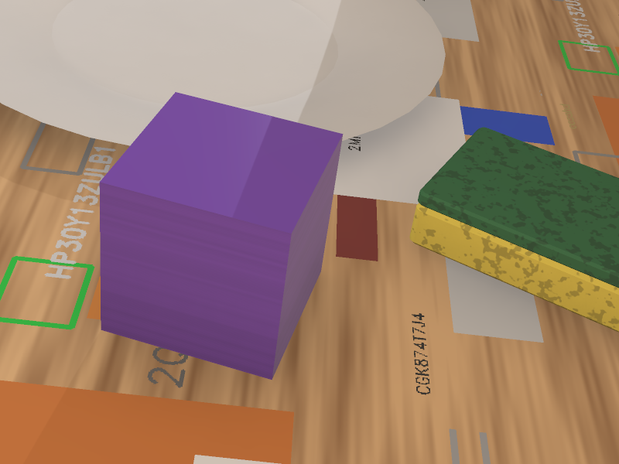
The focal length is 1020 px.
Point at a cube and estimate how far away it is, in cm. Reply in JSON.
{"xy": [216, 232], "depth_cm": 30.5}
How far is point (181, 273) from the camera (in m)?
0.318
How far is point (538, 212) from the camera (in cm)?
38.5
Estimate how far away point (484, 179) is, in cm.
39.9
